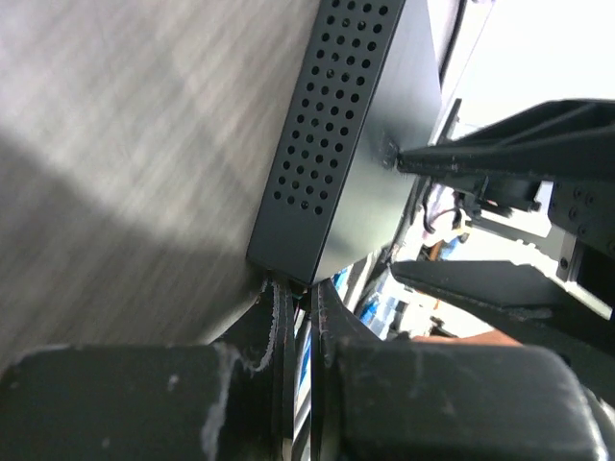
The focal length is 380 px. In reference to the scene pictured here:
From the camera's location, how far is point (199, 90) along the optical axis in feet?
0.260

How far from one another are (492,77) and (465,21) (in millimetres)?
420

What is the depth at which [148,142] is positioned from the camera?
72 millimetres

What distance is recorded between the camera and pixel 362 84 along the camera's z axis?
110 mm

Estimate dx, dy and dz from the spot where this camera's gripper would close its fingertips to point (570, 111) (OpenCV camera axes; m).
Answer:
(0.114, -0.069, 0.008)

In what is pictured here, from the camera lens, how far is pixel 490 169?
0.146 m

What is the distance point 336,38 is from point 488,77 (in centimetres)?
76.0

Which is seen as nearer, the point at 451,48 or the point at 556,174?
the point at 556,174

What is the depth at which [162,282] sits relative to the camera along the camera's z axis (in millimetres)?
91

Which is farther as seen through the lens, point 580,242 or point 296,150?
point 580,242

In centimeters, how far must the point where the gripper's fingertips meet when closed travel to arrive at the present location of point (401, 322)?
96.8

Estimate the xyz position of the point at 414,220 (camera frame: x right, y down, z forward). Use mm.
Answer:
(160, -18, 567)

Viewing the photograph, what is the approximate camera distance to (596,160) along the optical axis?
12.4 centimetres

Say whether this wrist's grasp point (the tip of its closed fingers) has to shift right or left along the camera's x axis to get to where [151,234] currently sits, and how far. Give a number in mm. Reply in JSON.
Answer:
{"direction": "left", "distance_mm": 31}

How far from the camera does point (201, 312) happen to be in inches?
4.44

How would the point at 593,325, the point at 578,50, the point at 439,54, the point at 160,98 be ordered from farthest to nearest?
the point at 578,50
the point at 439,54
the point at 593,325
the point at 160,98

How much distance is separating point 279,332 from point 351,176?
0.054 m

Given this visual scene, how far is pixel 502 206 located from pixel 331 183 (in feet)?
1.489

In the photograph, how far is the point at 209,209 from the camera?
9.8 cm

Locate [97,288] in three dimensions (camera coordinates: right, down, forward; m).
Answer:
(-0.041, 0.011, 0.074)

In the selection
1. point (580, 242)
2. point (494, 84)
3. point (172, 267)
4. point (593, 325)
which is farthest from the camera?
point (494, 84)

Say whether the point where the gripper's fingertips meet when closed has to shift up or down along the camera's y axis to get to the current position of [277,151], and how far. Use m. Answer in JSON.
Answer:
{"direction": "up", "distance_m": 0.044}

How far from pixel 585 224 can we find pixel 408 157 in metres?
0.085

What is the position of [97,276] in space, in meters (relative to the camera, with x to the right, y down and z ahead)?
(-0.041, 0.008, 0.073)

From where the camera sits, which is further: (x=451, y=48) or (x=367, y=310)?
(x=367, y=310)

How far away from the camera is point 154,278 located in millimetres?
88

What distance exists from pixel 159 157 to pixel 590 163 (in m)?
0.134
